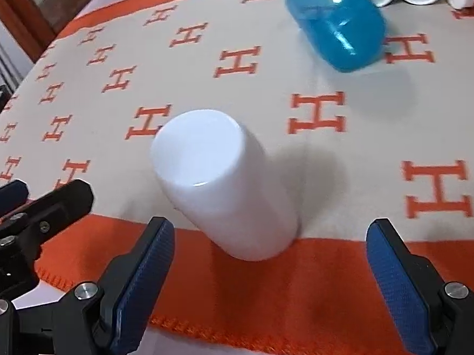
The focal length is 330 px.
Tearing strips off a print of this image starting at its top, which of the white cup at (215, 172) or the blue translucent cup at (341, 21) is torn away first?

The blue translucent cup

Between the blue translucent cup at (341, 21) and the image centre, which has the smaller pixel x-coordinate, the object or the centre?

The centre

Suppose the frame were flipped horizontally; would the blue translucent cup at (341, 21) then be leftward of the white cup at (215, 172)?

Yes

